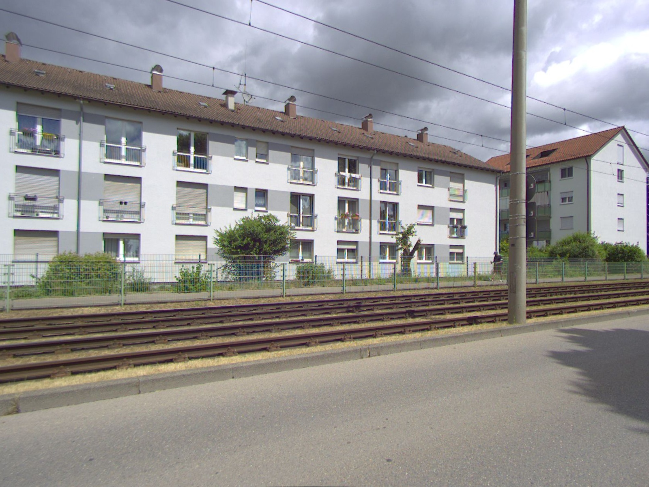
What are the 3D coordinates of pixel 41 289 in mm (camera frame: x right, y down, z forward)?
(-8715, 1365, 12011)

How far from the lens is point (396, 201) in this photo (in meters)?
28.8

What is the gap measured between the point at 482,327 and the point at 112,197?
729 inches

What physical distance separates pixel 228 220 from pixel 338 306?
511 inches

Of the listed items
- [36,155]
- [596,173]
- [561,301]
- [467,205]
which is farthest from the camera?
[596,173]

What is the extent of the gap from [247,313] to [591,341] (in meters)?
7.01

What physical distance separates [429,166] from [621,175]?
104 ft

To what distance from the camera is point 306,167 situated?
25.1 meters

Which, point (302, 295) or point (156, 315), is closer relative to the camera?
point (156, 315)

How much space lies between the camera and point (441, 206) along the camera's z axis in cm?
3104

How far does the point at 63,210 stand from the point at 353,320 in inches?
630

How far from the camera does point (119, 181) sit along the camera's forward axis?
19.7m

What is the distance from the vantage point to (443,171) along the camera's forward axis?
31231 mm

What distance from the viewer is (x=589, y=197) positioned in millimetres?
43994

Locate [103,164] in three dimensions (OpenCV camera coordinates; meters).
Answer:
(-10.78, -3.67, 19.21)

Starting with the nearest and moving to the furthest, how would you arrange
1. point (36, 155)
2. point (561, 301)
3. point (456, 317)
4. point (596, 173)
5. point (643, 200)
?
point (456, 317) → point (561, 301) → point (36, 155) → point (596, 173) → point (643, 200)

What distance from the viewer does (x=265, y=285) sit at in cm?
1589

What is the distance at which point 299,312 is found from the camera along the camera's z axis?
1054 centimetres

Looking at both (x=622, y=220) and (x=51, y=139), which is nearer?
(x=51, y=139)

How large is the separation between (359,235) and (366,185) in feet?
10.9

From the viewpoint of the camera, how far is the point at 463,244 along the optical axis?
3229 centimetres

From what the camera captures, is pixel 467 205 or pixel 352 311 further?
pixel 467 205

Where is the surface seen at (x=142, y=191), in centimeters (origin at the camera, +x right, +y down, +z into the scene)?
(-926, -254, 2012)
